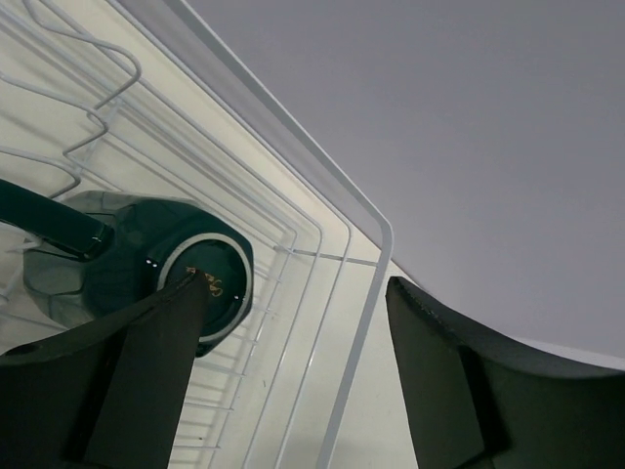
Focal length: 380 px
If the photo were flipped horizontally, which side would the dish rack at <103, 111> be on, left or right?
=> right
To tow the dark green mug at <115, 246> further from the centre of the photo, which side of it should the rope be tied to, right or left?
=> left
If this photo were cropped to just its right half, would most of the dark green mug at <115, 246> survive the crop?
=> no
